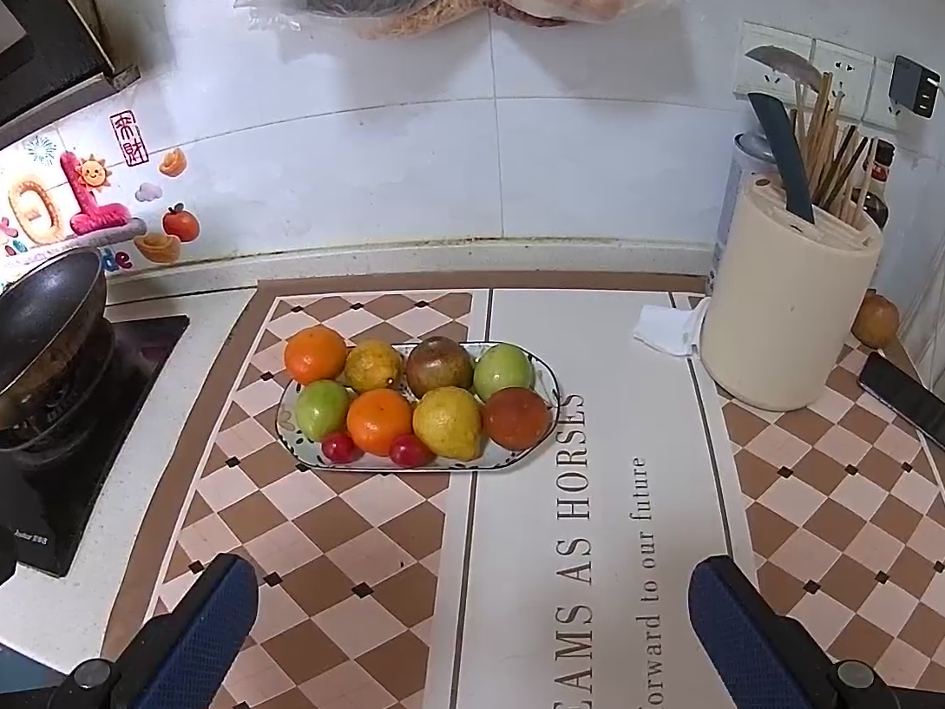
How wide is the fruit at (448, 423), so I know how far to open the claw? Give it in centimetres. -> 5.9 cm
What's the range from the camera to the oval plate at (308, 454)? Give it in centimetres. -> 49.1 cm
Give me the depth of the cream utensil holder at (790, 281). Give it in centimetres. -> 39.8 cm
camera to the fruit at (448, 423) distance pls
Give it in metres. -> 0.452 m
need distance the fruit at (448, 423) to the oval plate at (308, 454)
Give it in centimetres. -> 14.3 cm
